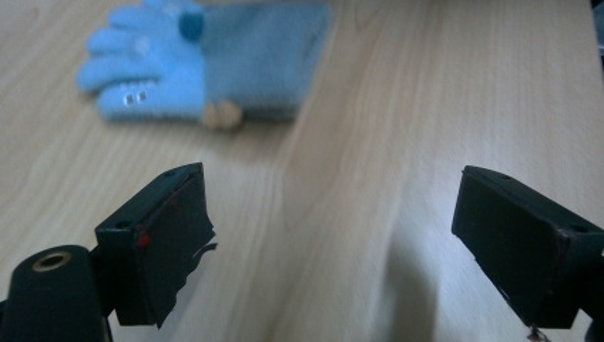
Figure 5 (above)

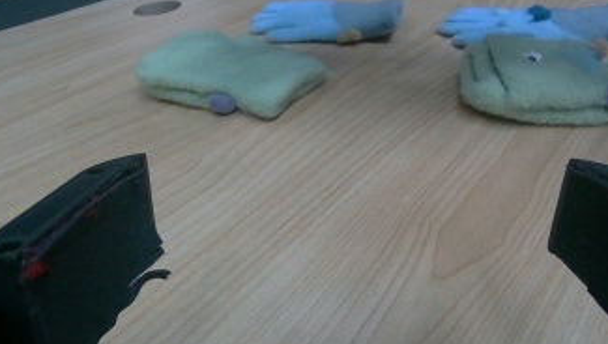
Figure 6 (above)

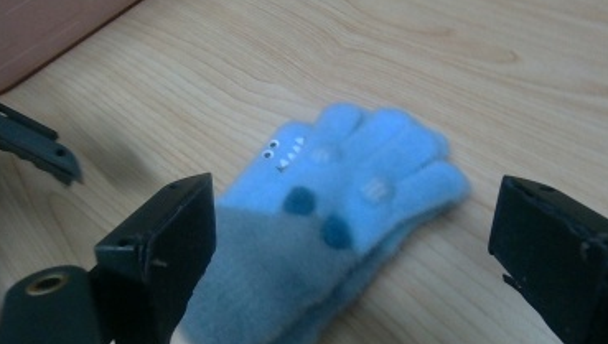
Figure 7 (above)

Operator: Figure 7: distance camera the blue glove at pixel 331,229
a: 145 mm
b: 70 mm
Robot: a
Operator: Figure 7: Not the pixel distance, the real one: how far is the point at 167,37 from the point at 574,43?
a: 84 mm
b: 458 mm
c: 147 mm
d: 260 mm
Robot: d
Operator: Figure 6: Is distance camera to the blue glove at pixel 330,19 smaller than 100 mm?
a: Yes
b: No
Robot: b
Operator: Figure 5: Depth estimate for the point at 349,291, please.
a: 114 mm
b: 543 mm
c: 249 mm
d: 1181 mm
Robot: a
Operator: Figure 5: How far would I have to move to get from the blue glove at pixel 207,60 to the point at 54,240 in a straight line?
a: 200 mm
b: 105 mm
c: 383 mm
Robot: b
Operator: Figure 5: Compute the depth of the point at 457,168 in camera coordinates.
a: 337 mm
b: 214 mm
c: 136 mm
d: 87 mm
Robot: c
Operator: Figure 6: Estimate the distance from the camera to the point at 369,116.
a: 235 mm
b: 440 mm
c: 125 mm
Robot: a
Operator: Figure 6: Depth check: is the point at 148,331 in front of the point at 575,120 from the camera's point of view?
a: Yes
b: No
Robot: a
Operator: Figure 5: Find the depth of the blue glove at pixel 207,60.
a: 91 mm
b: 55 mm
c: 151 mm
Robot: c
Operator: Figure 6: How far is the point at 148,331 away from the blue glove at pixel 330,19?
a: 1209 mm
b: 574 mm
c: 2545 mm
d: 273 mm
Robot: d
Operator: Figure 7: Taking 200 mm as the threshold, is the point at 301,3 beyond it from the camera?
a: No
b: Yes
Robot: b
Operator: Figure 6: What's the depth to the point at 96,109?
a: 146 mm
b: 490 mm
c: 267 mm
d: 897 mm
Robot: c
